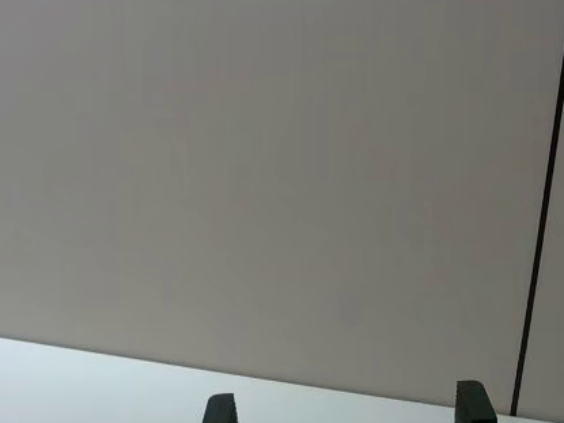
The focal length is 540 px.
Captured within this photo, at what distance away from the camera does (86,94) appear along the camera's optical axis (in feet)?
1.42

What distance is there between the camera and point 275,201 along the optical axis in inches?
15.87

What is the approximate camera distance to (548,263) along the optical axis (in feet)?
1.13

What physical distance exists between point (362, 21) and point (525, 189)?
0.15 m

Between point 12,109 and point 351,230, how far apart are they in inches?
11.52

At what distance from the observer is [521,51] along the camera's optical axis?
31.6cm

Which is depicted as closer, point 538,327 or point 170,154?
point 538,327

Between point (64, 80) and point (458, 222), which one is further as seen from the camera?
point (64, 80)

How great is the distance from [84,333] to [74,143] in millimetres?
176

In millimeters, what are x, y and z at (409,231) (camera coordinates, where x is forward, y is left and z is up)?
(373, -91, -14)

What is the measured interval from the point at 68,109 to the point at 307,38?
0.20 m

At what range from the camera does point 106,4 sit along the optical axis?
405 mm

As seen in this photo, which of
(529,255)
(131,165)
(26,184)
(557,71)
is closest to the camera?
(557,71)

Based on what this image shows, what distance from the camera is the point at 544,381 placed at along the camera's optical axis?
36.7 centimetres

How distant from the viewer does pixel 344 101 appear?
1.193 ft

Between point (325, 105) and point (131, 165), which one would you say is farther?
point (131, 165)

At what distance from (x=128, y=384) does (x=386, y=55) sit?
1.086 ft

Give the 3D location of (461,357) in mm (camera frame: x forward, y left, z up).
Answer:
(385, -135, -109)

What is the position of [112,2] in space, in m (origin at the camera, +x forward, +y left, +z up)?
(0.402, 0.120, 0.149)

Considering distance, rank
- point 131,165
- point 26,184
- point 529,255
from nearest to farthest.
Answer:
point 529,255
point 131,165
point 26,184

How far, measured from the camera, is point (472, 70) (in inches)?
12.96

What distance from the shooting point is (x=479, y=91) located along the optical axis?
1.087 ft

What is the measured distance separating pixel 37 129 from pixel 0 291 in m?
0.17
